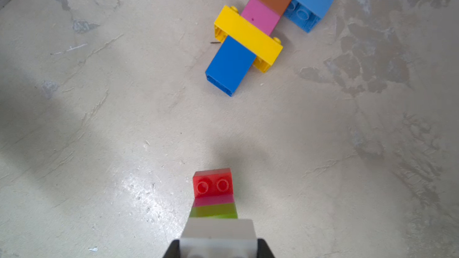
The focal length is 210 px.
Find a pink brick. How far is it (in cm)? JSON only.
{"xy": [257, 13], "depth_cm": 19.0}
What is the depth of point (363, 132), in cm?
22.7
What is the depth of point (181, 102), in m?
0.23
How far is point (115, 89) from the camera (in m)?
0.22
